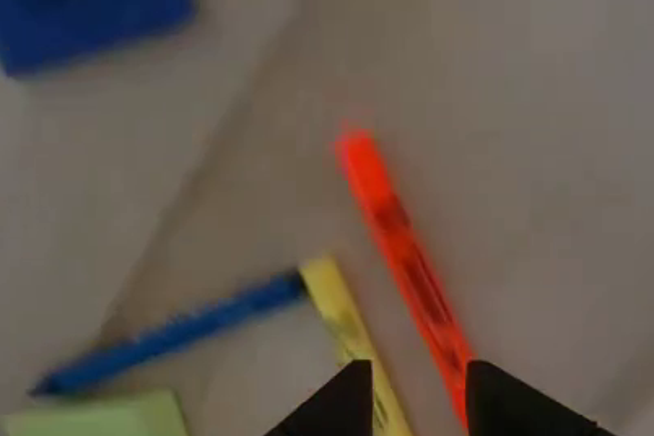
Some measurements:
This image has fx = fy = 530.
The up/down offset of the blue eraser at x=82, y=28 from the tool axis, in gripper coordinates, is 2.8 inches up.
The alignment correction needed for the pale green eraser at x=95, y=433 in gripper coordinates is 3.7 inches left and 1.4 inches down.
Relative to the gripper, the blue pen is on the left.
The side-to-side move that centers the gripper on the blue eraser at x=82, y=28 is 2.9 inches left.
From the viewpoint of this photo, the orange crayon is 5.2 inches away.
